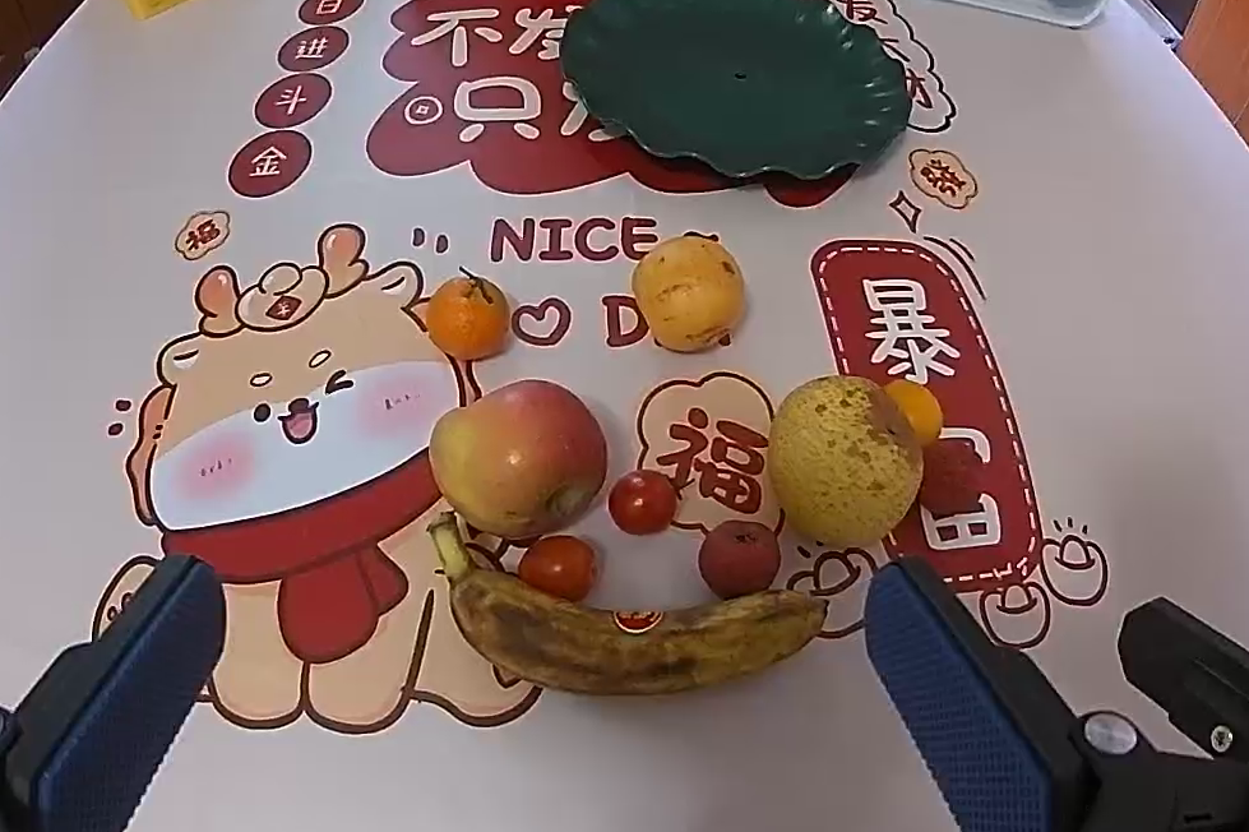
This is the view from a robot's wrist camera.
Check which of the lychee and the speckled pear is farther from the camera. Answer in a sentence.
Seen from the camera, of the lychee and the speckled pear the further one is the lychee.

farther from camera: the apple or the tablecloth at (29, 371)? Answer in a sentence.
For the apple versus the tablecloth, the deeper object is the tablecloth.

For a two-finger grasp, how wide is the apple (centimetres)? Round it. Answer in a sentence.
For the apple, the width is 7 cm.

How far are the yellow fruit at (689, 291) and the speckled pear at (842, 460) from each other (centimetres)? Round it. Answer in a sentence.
As the crow flies, the yellow fruit to the speckled pear is 10 cm.

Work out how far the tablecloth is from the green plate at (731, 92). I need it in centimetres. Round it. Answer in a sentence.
Going straight from the tablecloth to the green plate covers 47 cm.

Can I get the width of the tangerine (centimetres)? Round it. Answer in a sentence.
From the image, the width of the tangerine is estimated at 4 cm.

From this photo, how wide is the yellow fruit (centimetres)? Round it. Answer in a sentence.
For the yellow fruit, the width is 5 cm.

